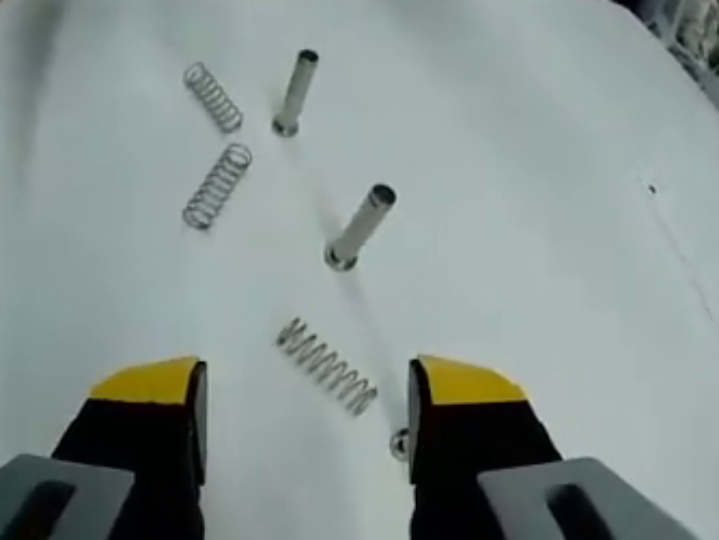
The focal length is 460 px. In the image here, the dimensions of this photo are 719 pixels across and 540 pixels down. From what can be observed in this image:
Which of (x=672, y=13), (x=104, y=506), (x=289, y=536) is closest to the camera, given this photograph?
(x=104, y=506)

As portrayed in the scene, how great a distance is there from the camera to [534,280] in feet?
0.917

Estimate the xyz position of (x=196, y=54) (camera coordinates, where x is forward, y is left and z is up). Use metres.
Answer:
(0.272, 0.110, 0.145)

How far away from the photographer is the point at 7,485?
0.052m

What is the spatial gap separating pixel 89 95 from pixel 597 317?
35.9cm

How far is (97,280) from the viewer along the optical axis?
18.3cm

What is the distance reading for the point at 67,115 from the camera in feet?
0.696

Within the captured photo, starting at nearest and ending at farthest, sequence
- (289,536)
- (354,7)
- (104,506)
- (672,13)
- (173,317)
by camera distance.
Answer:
(104,506) < (289,536) < (173,317) < (354,7) < (672,13)

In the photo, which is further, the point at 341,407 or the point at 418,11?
the point at 418,11

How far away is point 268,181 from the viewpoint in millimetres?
244

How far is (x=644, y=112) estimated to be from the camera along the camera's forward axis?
1.670 feet

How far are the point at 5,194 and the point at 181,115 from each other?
115 millimetres

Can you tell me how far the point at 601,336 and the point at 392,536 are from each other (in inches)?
7.41

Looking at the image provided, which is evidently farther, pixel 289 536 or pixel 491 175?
pixel 491 175

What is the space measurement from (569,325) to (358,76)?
23.2 centimetres

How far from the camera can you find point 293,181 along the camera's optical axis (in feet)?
0.821

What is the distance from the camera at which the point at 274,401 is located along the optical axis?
191mm

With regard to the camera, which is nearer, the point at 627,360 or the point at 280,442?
the point at 280,442

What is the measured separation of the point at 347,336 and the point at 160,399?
0.133 meters

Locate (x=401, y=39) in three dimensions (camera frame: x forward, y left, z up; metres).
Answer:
(0.368, -0.042, 0.201)

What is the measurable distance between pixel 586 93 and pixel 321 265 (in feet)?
1.347

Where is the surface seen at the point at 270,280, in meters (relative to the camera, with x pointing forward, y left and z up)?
(0.217, 0.042, -0.006)

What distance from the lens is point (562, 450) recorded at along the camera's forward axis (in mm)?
228
